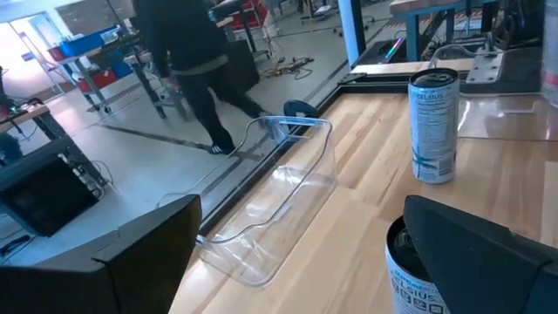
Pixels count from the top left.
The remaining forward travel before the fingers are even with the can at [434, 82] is 25.3 cm.
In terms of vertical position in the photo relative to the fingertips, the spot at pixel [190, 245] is further down.
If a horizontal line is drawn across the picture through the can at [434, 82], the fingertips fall below it.
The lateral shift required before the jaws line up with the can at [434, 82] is 17.4 cm right.
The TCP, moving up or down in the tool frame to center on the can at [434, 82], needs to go 2.7 cm up.
